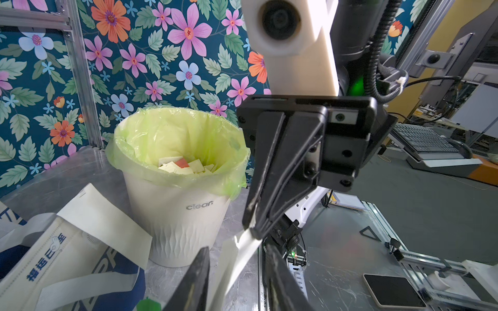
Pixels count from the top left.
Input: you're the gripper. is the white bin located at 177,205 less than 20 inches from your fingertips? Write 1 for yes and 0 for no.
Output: 1
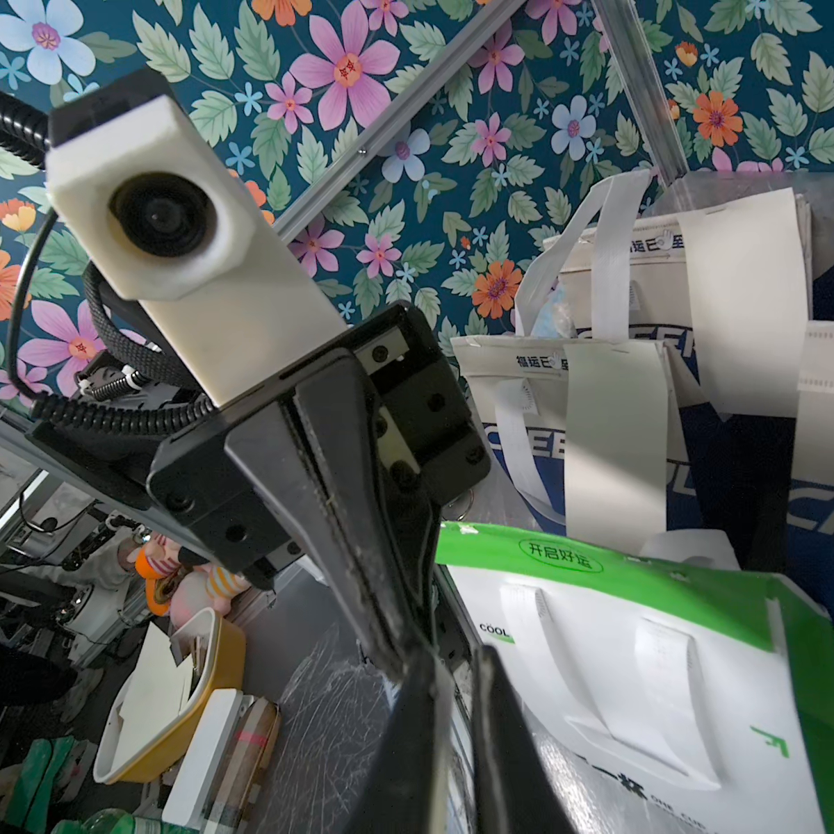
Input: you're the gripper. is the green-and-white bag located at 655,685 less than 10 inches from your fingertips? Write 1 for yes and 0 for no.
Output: 1
